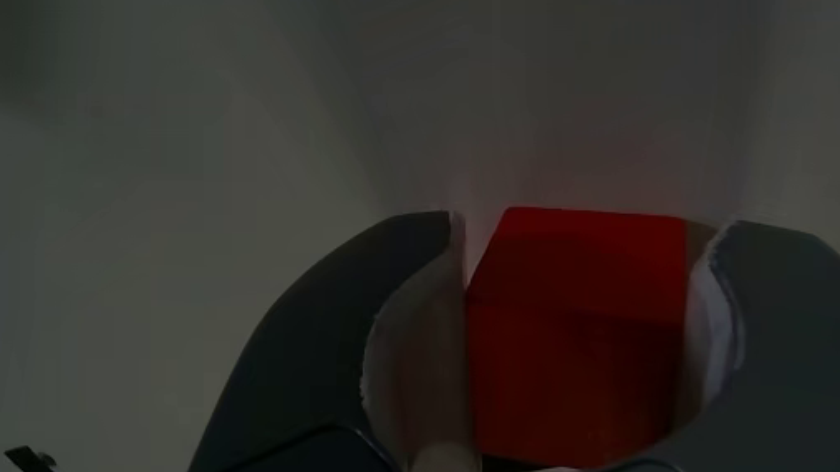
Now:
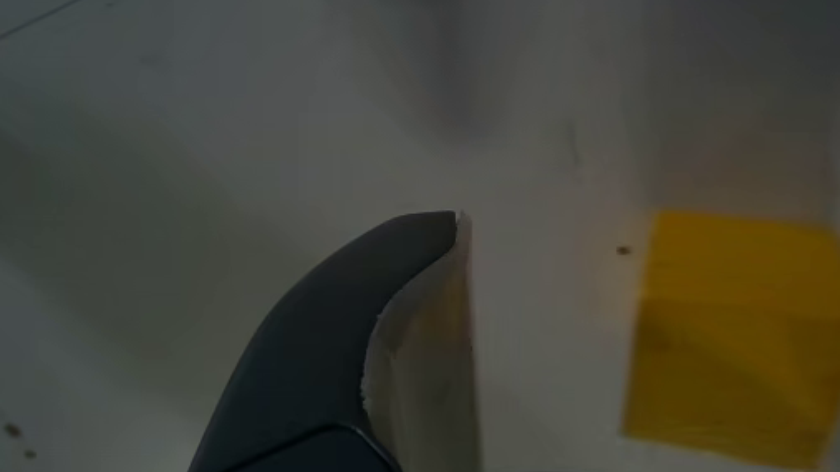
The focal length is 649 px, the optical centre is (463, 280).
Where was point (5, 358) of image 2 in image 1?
out of view
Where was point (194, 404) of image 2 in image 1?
out of view
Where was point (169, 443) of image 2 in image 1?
out of view
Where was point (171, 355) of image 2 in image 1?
out of view
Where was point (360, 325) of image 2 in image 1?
on the gripper
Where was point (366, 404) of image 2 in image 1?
on the gripper
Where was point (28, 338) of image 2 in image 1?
out of view
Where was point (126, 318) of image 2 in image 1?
out of view
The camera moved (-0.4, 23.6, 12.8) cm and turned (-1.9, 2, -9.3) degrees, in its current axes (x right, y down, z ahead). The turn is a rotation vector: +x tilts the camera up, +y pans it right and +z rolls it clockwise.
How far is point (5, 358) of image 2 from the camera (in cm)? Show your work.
Match in image 1: out of view, so can't triangulate
Depth by eye ≈ 29.8 cm
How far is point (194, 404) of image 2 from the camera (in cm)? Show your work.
Match in image 1: out of view, so can't triangulate
Depth by eye ≈ 26.3 cm
